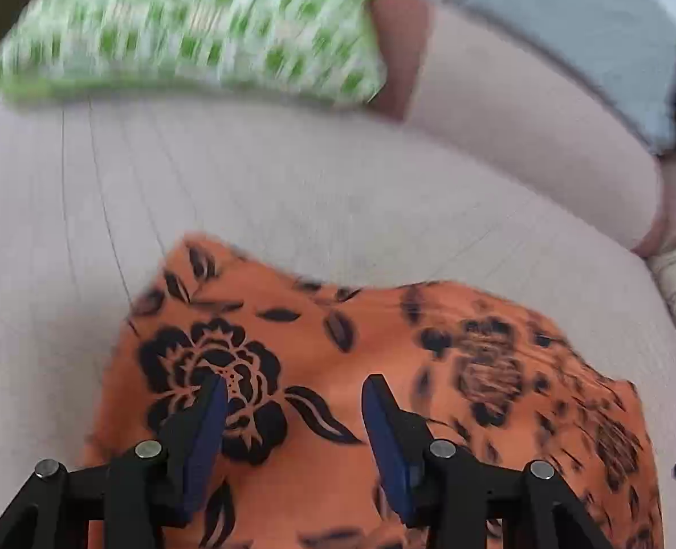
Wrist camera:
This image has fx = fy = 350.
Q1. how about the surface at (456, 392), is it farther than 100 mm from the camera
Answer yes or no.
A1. yes

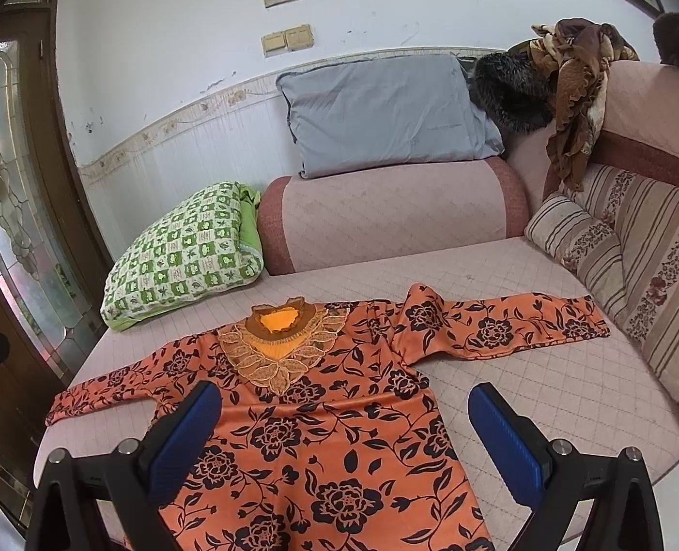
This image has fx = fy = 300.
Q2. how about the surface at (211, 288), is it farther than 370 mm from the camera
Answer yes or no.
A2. yes

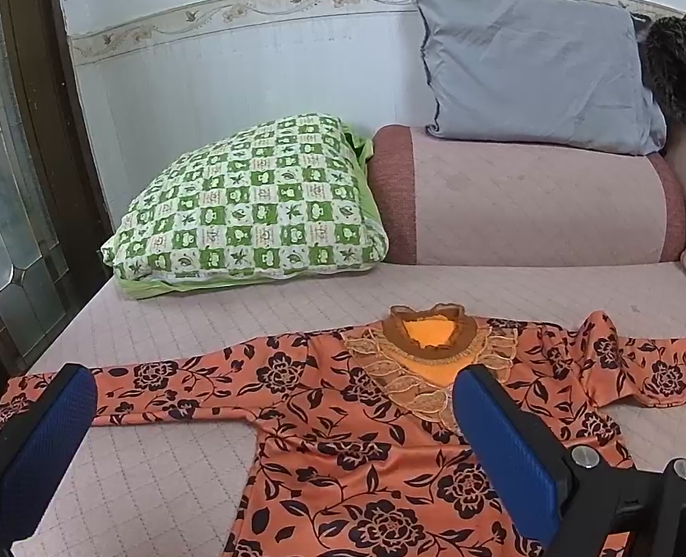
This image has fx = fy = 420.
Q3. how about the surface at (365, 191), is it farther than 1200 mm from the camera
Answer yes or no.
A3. no

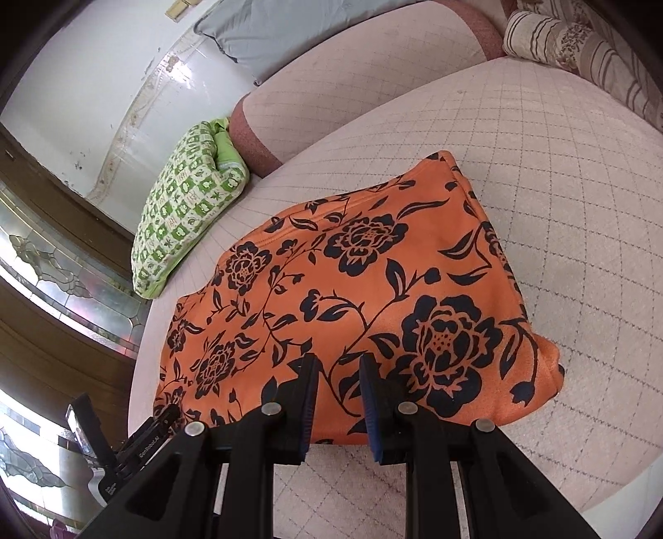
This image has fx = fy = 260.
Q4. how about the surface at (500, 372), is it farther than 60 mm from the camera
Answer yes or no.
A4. yes

